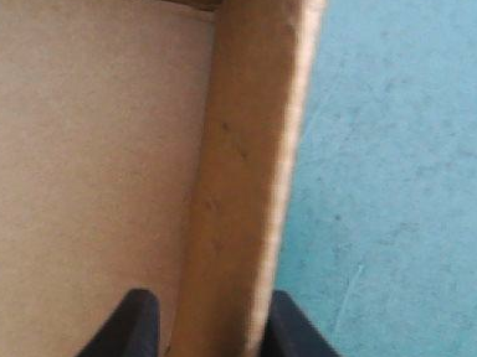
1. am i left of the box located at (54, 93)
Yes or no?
no
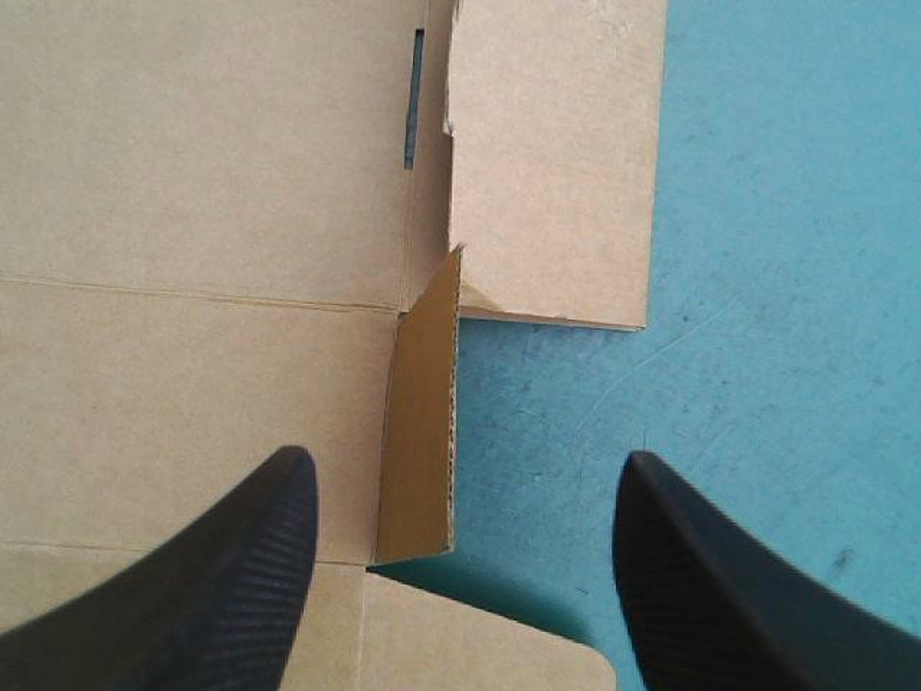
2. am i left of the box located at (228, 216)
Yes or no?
no
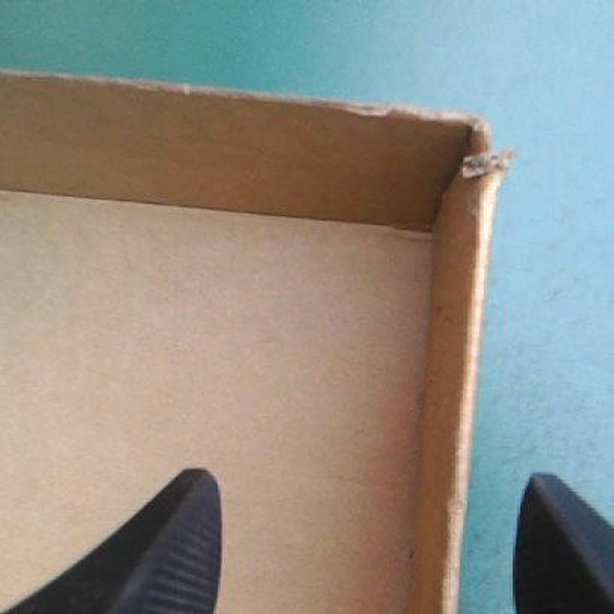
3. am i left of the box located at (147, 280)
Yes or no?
no
